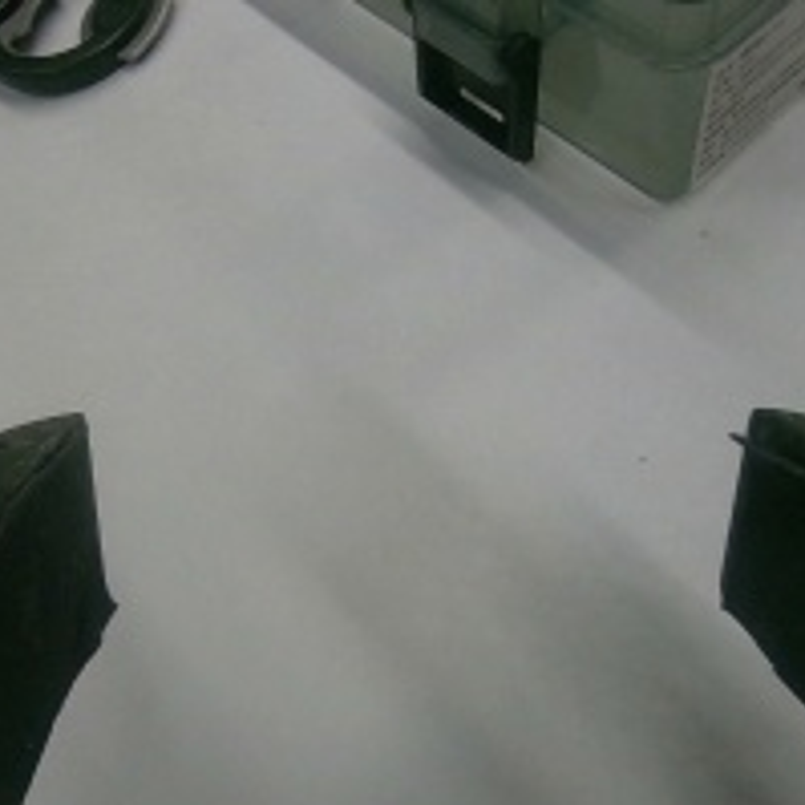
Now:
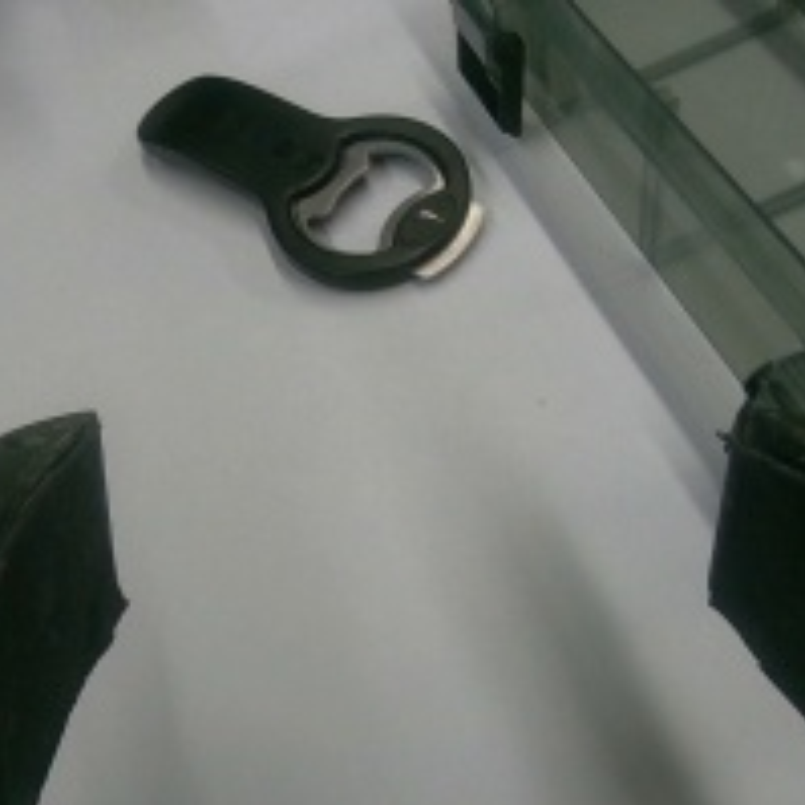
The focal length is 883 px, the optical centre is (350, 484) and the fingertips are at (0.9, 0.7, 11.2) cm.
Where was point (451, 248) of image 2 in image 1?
[148, 25]
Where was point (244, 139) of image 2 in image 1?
out of view
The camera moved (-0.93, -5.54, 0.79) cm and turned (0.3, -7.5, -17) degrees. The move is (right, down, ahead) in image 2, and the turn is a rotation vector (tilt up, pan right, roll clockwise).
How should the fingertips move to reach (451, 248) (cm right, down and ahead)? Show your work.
In image 1: (148, 25)
Lens distortion: small
With the camera's turn undone = (148, 25) rotated by (-0.3, 7.5, 17) degrees = (405, 14)
Disparity in y = 14 - 248 = -234 px
Pixels from centre = 14 - 484 = -470 px
Depth = (focal length * move down - pixels from centre * move ahead) / disparity = (883 * (-5.54) - (-470) * 0.79) / (-234) = (-4891.82 - (-371.3)) / (-234) = -4520.52 / (-234) = 19.3 cm
Right of the camera = (x - centre x) * depth / focal length = (451 - 350) * 19.3 / 883 = 2.2 cm
Down from the camera = (y - centre y) * depth / focal length = (248 - 484) * 19.3 / 883 = -5.2 cm
From the fingertips = (right, down, depth) - fingertips = (2.2, -5.2, 19.3) - (0.9, 0.7, 11.2) = (1.3, -5.9, 8.1) cm
If I closed now, would that point be between the fingertips? no
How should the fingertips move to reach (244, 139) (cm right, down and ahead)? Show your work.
In image 1: out of view, so can't triangulate
Estimated depth ~ 20.9 cm
Right of the camera = (x - centre x) * depth / focal length = (244 - 350) * 20.9 / 883 = -2.5 cm
Down from the camera = (y - centre y) * depth / focal length = (139 - 484) * 20.9 / 883 = -8.2 cm
From the fingertips = (right, down, depth) - fingertips = (-2.5, -8.2, 20.9) - (0.9, 0.7, 11.2) = (-3.4, -8.9, 9.7) cm
If I closed now, would that point be between the fingertips? no
